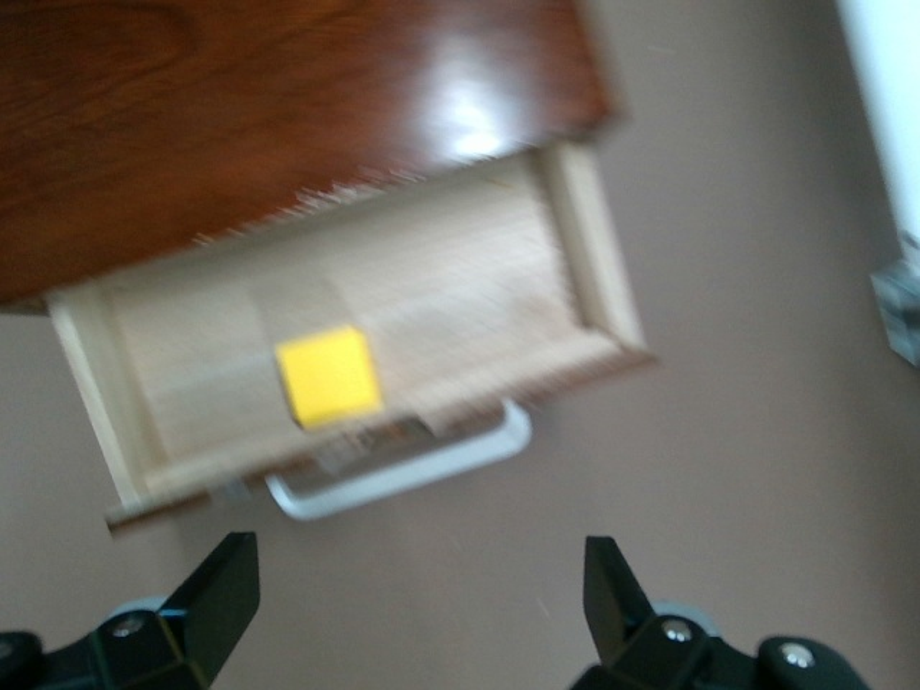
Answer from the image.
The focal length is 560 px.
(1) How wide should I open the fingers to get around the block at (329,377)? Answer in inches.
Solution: 2.2in.
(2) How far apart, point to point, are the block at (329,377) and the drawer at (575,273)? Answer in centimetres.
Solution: 17.8cm.
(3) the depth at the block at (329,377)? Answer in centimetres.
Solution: 35.0cm.
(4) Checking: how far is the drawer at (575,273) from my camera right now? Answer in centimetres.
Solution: 38.2cm.
